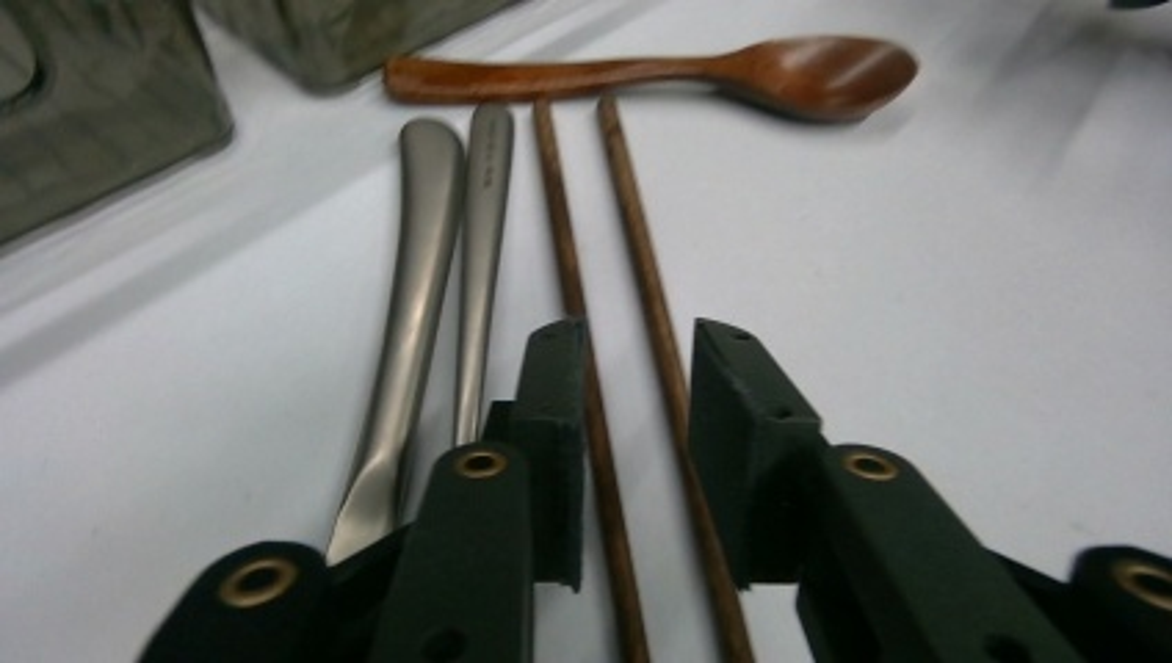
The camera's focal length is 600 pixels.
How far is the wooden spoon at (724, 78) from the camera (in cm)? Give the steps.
Actual size ≈ 17.6 cm
Opposite edges: (385, 78), (910, 78)
Size in the image = 910 − 385 = 525 px
Distance = focal length × actual size ÷ size in the image = 600 × 17.6 ÷ 525 = 20.1 cm
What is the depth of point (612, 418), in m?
0.141
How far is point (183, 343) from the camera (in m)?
0.134
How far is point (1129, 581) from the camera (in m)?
0.055
